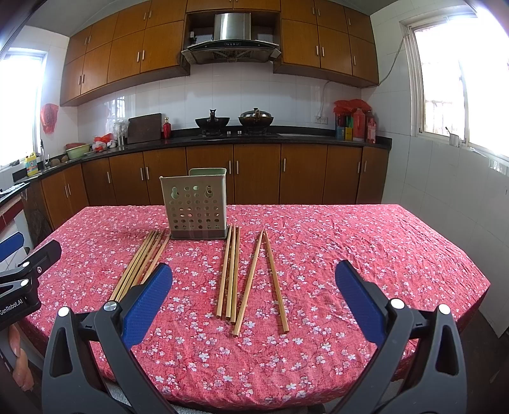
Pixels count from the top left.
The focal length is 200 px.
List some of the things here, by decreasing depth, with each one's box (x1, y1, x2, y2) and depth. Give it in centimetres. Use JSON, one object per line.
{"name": "red plastic bag", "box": [333, 99, 372, 115], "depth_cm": 185.9}
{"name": "red bottle", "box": [163, 118, 171, 139], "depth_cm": 182.2}
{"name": "dark cutting board", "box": [127, 113, 162, 144], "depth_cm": 180.8}
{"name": "gas stove", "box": [201, 126, 278, 138], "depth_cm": 176.8}
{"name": "black wok", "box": [195, 110, 230, 129], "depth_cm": 156.4}
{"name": "utensil holder basket", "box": [160, 168, 227, 240], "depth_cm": 39.3}
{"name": "wooden chopstick", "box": [115, 232, 157, 301], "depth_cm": 28.6}
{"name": "wooden chopstick", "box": [233, 230, 263, 336], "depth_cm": 21.5}

